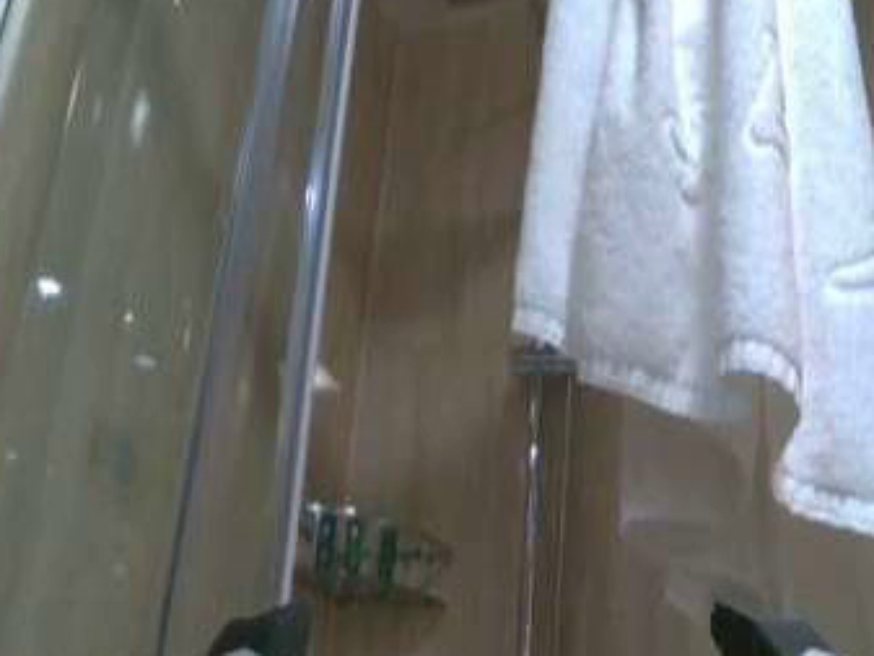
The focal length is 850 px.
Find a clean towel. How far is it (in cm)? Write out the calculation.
Position in the image: (701, 237)
Opposite edges: (531, 171), (871, 128)
Span in pixels = √((871 - 531)² + (171 - 128)²) = 343 px
Physical span ≈ 25.5 cm
Distance = focal length · physical span / span in pixels = 850 · 25.5 / 343 = 63.2 cm
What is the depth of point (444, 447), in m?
1.560
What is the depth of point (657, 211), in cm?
61.3
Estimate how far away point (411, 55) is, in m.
1.902
